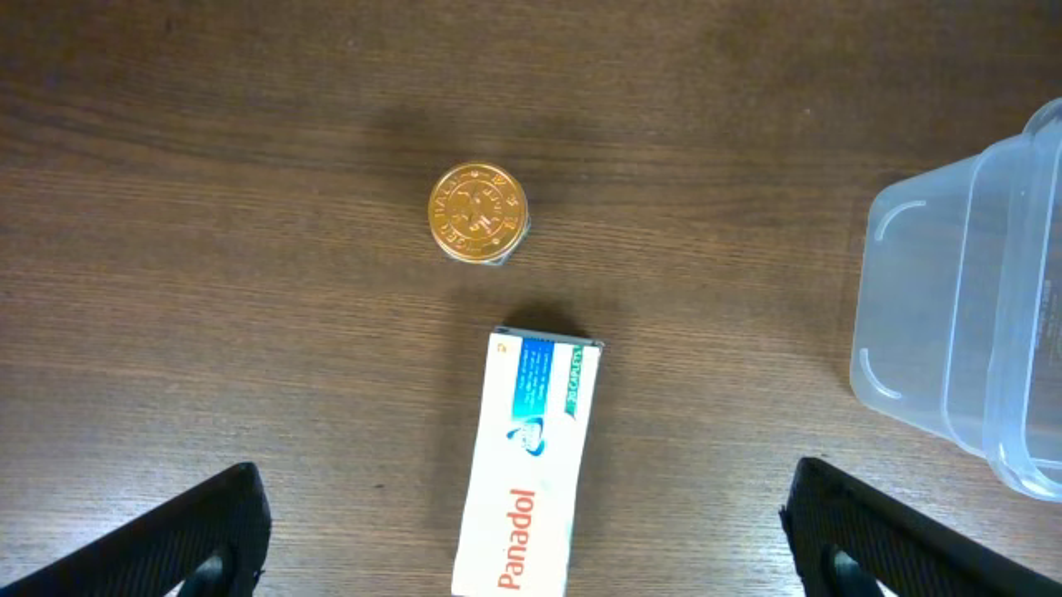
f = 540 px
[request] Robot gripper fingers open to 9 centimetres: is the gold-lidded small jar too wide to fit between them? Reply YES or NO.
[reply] NO
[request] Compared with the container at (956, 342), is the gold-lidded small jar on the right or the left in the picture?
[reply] Left
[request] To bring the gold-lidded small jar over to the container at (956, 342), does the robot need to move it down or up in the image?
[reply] Down
